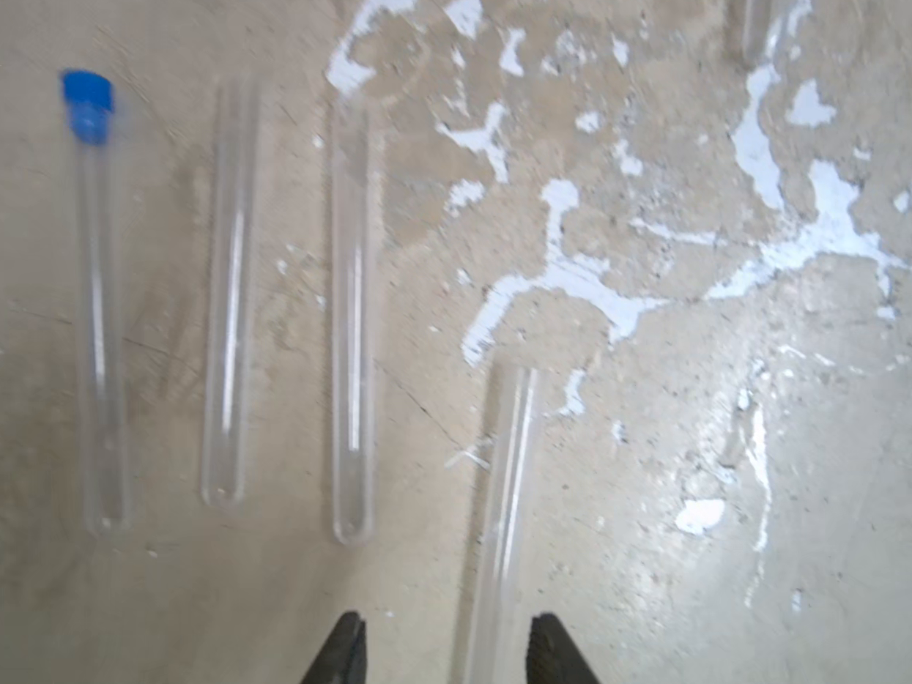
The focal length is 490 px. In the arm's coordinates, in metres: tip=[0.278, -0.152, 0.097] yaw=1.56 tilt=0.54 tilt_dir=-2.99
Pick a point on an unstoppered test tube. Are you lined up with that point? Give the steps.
Unstoppered test tube: at (496, 540)
Going straight down, the gripper lands at: (470, 527)
Offset right in the image ≈ 0.009 m
Offset up in the image ≈ -0.004 m
Image right, in the arm's axes = (cos(yaw), sin(yaw)) = (cos(1.56), sin(1.56)) = (0.011, 1.000)
Image up, in the arm's axes = (-sin(yaw), cos(yaw)) = (-1.000, 0.011)
Move = offset right · image right + offset up · image up = 0.009 · (0.011, 1.000) + (-0.004) · (-1.000, 0.011) = (0.004, 0.009) m
New position = tip + move = (0.278, -0.152) + (0.004, 0.009) = (0.282, -0.143) m
Distance to move = √(0.004² + 0.009²) = 0.010 m
Lined up (within 0.02 m)? 0.010 < 0.02, so yes
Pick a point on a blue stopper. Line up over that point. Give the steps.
Blue stopper: at (86, 102)
Going straight down, the gripper lands at: (470, 527)
Offset right in the image ≈ -0.140 m
Offset up in the image ≈ 0.146 m
Image right, in the arm's axes = (cos(yaw), sin(yaw)) = (cos(1.56), sin(1.56)) = (0.011, 1.000)
Image up, in the arm's axes = (-sin(yaw), cos(yaw)) = (-1.000, 0.011)
Move = offset right · image right + offset up · image up = -0.140 · (0.011, 1.000) + 0.146 · (-1.000, 0.011) = (-0.148, -0.138) m
New position = tip + move = (0.278, -0.152) + (-0.148, -0.138) = (0.130, -0.290) m
Distance to move = √((-0.148)² + (-0.138)²) = 0.202 m
Already lined up (within 0.02 m)? 0.202 ≥ 0.02, so no
